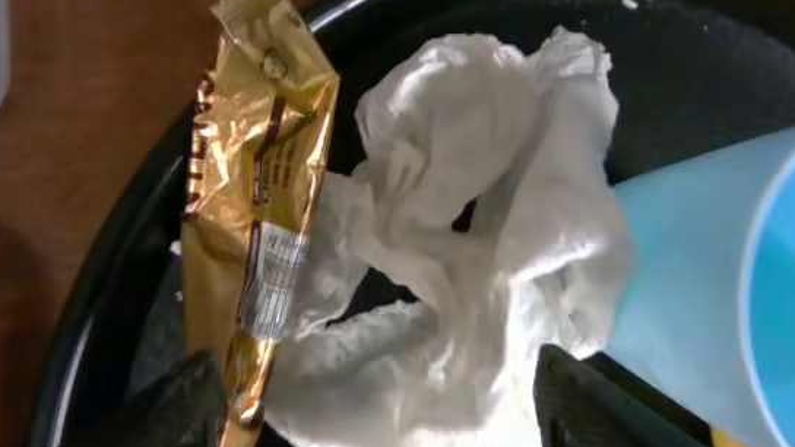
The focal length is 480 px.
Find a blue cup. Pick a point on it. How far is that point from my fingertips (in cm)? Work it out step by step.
Where the fingertips would meet: pixel (379, 372), depth ≈ 9.5 cm
Blue cup: pixel (729, 332), depth ≈ 8.0 cm
Ahead = object depth - fingertip depth = 8.0 - 9.5 = -1.5 cm
Right of the fingertips ≈ 6.0 cm
Down from the fingertips ≈ -1.2 cm
Total distance = √(ahead² + right² + down²) = √((-1.5)² + 6.0² + (-1.2)²) = 6.3 cm
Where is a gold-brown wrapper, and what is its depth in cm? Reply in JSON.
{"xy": [266, 94], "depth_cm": 11.9}
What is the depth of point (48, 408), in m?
0.124
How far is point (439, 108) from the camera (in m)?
0.123
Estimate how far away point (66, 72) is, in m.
0.149
